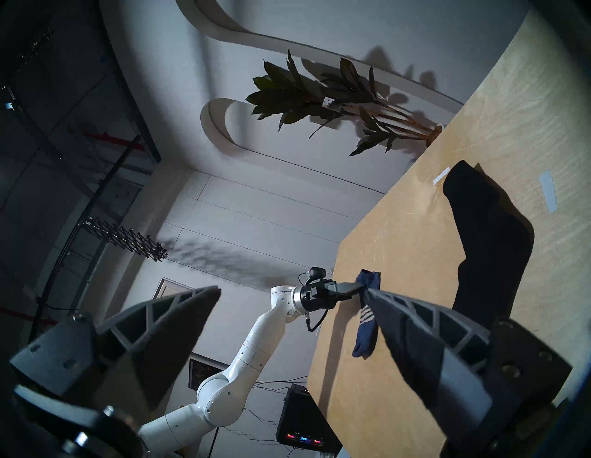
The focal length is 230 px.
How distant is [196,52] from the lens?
1499mm

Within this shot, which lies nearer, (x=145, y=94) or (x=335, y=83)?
(x=335, y=83)

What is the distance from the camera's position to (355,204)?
268.1 cm

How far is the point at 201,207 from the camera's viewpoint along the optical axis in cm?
274.3

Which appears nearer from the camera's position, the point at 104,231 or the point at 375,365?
the point at 375,365

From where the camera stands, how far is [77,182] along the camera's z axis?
3.028 metres

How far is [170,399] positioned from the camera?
7.371 feet

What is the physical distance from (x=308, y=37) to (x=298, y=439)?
3072mm

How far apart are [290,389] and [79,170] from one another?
14.855ft

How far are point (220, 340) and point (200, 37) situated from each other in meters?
2.640

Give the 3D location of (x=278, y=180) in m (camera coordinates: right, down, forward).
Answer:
(-0.168, -0.571, 2.690)

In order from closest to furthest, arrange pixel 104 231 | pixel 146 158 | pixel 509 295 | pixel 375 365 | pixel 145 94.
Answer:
pixel 509 295
pixel 375 365
pixel 104 231
pixel 145 94
pixel 146 158

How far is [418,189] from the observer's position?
17.20 inches

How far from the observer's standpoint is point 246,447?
6.133 feet

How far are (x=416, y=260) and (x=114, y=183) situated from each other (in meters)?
5.262

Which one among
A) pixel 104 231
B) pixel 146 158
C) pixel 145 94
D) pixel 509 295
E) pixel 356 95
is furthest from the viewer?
pixel 146 158

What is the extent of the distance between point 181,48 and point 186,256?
2.003m

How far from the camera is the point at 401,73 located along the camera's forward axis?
4.667 ft

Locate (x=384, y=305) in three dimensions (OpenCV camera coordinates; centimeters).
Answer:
(4.2, 3.5, 9.9)

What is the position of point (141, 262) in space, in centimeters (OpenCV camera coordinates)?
(-169.3, 38.2, 237.7)

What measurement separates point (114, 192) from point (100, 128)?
49.93 inches

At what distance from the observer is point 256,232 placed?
8.857 feet

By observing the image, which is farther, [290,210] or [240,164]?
[290,210]
